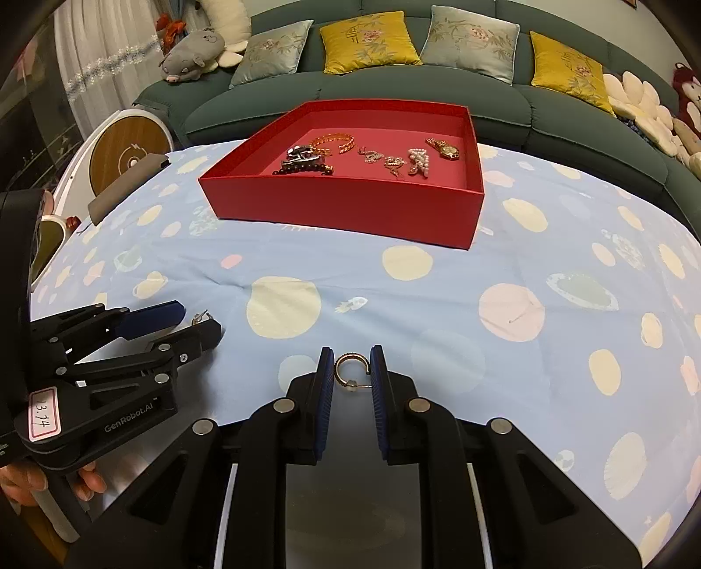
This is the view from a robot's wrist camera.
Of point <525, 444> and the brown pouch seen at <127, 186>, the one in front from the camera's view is point <525, 444>.
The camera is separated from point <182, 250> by 225mm.
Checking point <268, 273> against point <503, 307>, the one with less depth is point <503, 307>.
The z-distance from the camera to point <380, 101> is 309mm.
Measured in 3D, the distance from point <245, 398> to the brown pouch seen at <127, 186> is 514mm.
